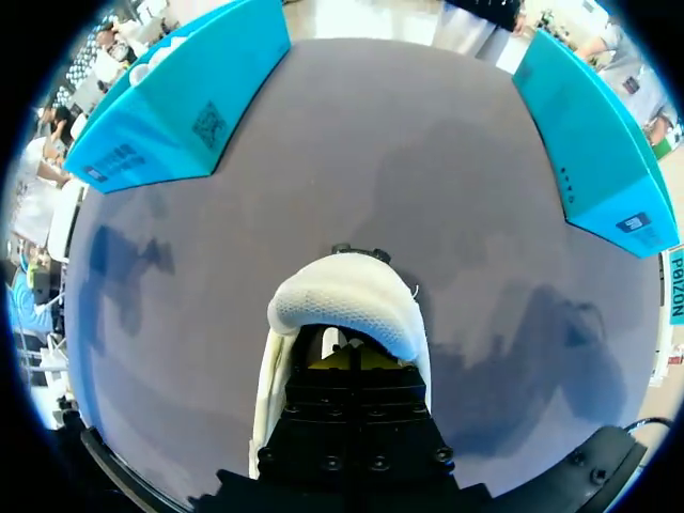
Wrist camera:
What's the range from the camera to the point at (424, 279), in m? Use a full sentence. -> The point at (424, 279) appears at a camera distance of 0.170 m.
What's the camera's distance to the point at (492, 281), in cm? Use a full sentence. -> The camera sees the point at (492, 281) at a depth of 16.8 cm.
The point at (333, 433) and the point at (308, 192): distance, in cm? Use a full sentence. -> The distance of the point at (333, 433) from the point at (308, 192) is about 17.7 cm.
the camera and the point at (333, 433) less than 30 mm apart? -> No.
